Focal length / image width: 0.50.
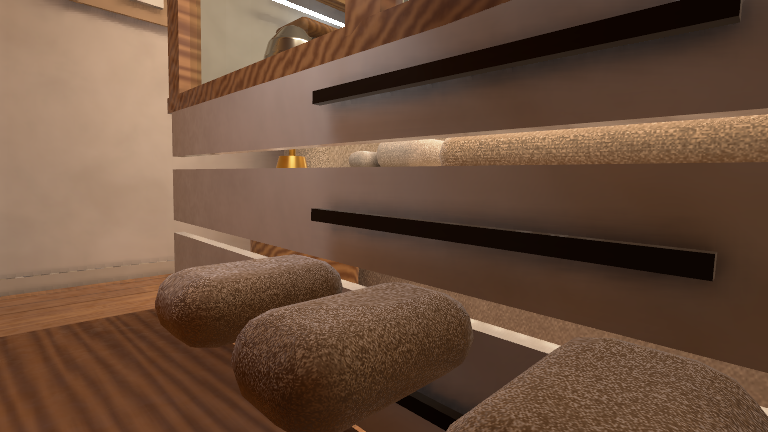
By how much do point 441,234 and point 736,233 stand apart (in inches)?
12.96

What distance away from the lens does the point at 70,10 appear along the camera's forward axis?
198.0cm

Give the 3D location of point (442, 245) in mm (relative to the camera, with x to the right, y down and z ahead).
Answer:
(95, 48, 636)

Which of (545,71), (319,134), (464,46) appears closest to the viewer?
(545,71)

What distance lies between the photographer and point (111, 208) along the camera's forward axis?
2.17 m

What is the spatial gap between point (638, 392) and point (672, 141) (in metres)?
1.13

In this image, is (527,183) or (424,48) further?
(424,48)

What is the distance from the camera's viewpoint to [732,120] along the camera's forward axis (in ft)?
3.41

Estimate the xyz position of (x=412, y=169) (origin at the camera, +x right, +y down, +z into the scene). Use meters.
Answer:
(0.049, -0.080, 0.674)

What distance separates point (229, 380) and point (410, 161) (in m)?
1.47

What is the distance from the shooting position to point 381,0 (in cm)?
71.3

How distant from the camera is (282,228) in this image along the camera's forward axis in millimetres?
982

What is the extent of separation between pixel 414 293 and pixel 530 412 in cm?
24.6

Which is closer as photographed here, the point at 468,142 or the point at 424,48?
the point at 424,48

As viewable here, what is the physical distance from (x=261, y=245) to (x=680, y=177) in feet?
4.69

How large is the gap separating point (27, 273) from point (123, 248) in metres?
0.42

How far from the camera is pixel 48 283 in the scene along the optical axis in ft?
6.52

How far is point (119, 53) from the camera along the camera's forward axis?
2.14 metres

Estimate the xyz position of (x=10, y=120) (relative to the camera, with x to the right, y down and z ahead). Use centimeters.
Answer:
(-177.2, -45.3, 185.7)

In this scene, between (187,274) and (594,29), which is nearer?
(594,29)

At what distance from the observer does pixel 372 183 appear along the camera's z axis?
74.5cm

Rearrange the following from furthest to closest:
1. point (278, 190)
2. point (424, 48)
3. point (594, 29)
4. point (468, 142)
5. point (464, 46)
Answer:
point (468, 142) → point (278, 190) → point (424, 48) → point (464, 46) → point (594, 29)

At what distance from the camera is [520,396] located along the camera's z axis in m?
0.25
